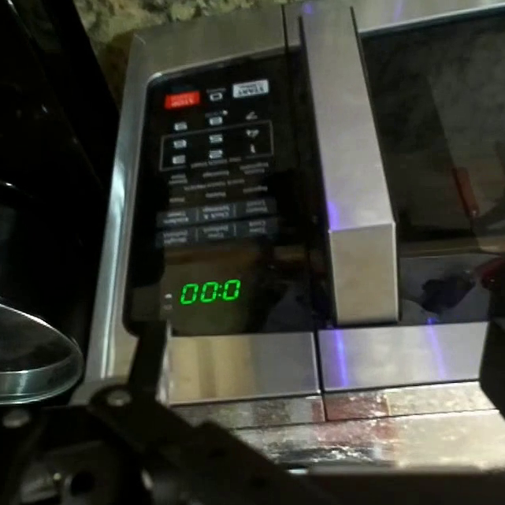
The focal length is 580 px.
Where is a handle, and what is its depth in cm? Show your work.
Position in the image: (359, 203)
Edge pixels: (320, 165), (381, 158)
Apparent size = sqrt((381 - 320)^2 + (165 - 158)^2) = 61 px
Actual size ≈ 2.4 cm
Distance from the camera = focal length * actual size / apparent size = 580 * 2.4 / 61 = 22.8 cm
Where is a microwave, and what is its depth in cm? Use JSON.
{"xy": [411, 170], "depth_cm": 27.0}
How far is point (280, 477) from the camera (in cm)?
8.6
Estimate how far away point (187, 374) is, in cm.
23.5
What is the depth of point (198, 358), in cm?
23.7
